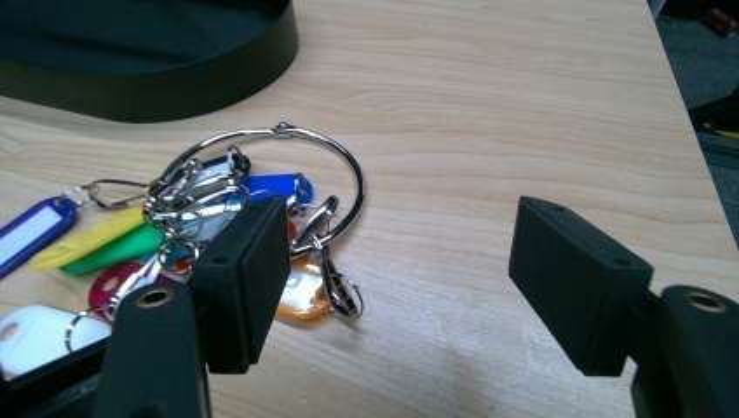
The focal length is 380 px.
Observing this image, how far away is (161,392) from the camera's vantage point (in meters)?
0.05

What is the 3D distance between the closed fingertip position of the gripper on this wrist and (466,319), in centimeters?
4.6

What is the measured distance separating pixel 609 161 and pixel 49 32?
0.38 meters

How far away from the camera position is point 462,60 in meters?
0.24

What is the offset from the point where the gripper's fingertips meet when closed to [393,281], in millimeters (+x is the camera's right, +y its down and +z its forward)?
(0, 21, 30)

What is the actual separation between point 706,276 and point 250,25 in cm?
29.8

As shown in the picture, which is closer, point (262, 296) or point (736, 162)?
point (262, 296)

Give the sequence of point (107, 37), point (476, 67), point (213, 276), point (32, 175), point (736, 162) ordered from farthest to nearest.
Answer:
point (736, 162) → point (107, 37) → point (476, 67) → point (32, 175) → point (213, 276)

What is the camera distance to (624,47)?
24.7 cm

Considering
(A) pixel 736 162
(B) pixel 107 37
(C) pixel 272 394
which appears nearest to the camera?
(C) pixel 272 394

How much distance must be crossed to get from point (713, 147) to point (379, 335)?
4.674 feet

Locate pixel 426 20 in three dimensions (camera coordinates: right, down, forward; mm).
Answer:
(42, -140, 279)

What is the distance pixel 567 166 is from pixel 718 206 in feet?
0.20

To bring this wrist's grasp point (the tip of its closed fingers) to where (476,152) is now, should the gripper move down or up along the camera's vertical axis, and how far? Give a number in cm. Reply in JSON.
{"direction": "up", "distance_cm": 3.4}

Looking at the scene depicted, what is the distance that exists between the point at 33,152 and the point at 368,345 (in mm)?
201

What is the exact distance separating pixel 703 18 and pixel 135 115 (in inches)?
91.13

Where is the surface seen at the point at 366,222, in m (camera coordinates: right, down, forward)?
(-0.001, 0.006, 0.160)

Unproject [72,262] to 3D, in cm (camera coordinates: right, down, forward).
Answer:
(-11.0, 2.0, 14.0)

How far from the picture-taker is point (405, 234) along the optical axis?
15.6 centimetres

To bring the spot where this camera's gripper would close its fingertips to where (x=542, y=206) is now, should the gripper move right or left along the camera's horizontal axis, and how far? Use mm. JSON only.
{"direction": "right", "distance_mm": 34}

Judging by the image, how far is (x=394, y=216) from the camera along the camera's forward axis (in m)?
0.16

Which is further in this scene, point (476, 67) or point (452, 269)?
point (476, 67)

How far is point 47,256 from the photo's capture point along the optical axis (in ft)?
0.44

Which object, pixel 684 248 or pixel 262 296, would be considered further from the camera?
pixel 684 248

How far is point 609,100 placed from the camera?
0.21 meters

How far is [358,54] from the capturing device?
0.25 metres

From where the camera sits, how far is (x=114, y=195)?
0.571ft
